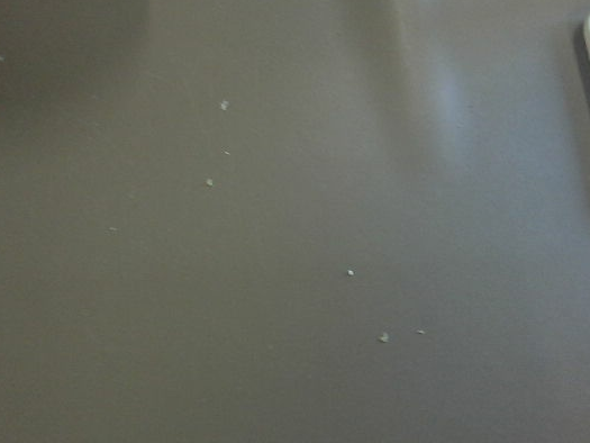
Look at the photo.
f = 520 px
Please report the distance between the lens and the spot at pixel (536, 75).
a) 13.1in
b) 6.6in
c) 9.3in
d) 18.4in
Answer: d)
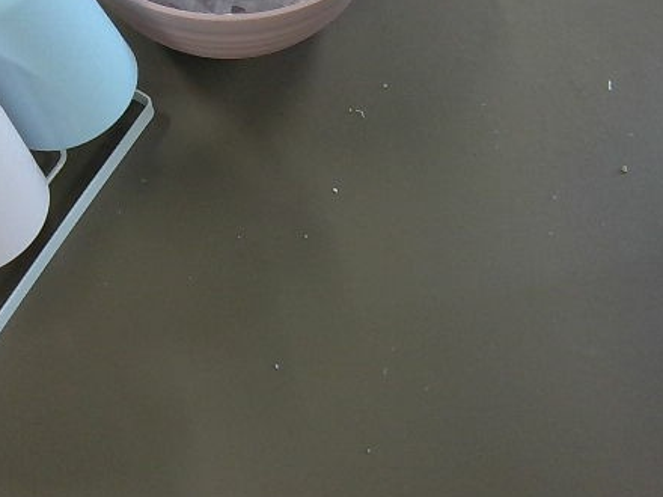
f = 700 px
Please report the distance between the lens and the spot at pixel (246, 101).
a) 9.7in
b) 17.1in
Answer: b)
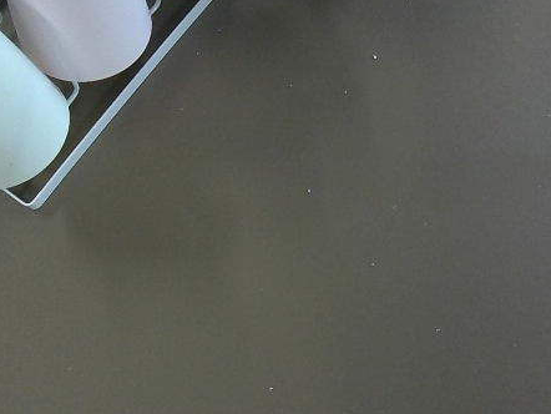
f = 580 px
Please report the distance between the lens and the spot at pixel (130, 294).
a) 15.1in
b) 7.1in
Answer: a)
